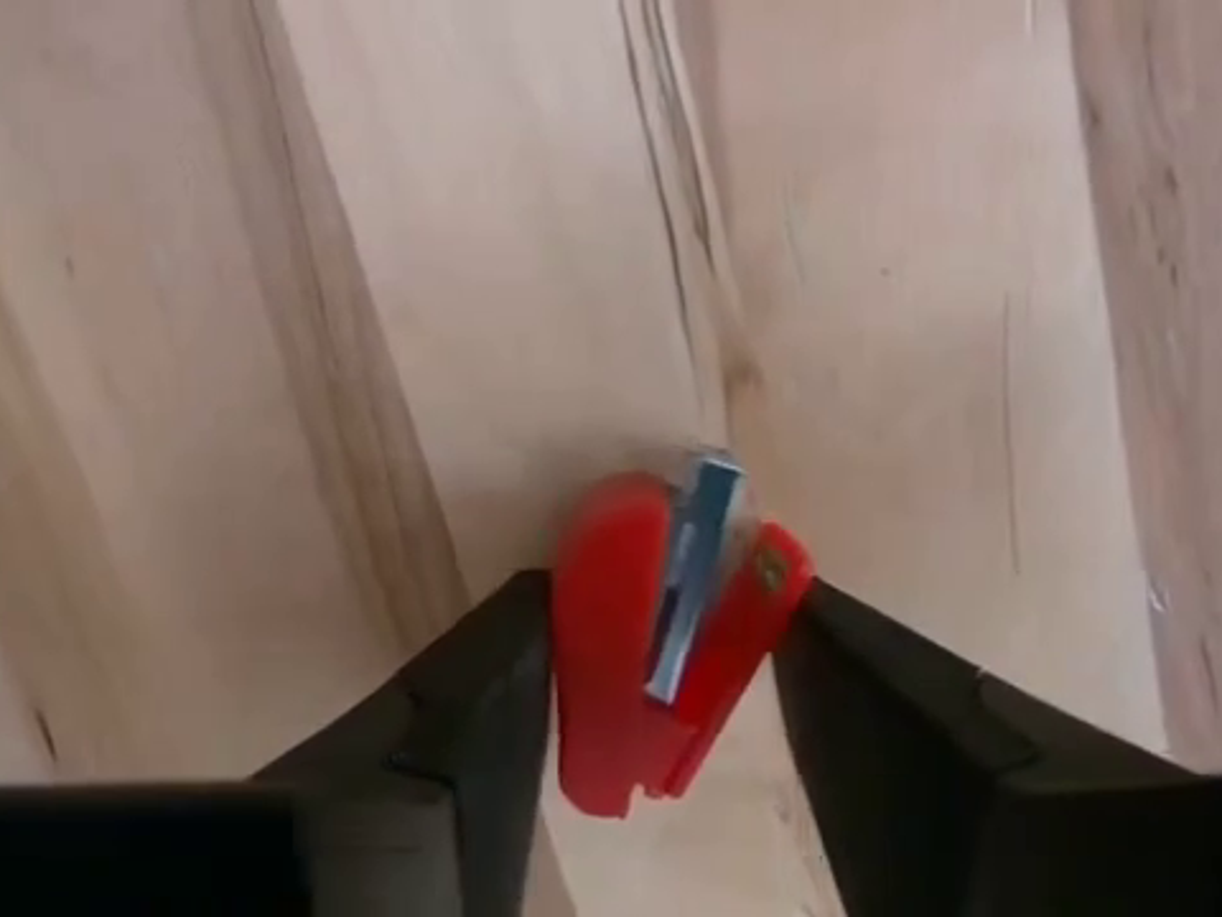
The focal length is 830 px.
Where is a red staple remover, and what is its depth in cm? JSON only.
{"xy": [665, 640], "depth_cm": 8.9}
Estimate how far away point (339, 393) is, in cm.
9.6
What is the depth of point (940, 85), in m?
0.088
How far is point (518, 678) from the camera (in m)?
0.079
